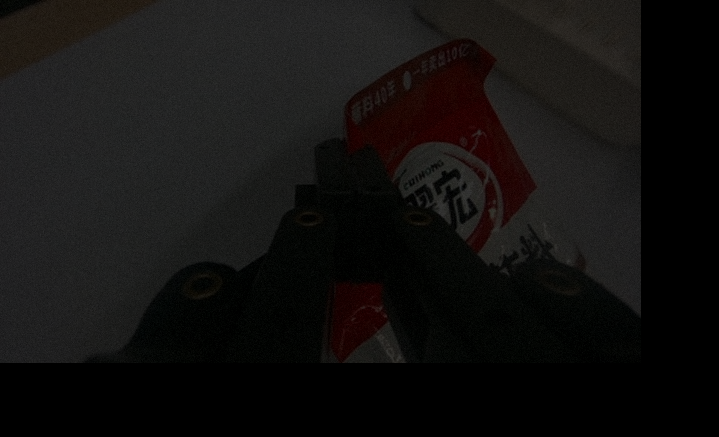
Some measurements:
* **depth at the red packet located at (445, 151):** 170 millimeters
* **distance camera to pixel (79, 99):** 201 millimeters
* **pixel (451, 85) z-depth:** 170 millimeters
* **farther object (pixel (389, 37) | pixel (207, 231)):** pixel (389, 37)
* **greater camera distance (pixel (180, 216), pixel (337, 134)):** pixel (337, 134)
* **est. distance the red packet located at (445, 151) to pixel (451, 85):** 35 millimeters
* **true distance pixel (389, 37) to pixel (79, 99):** 232 millimeters
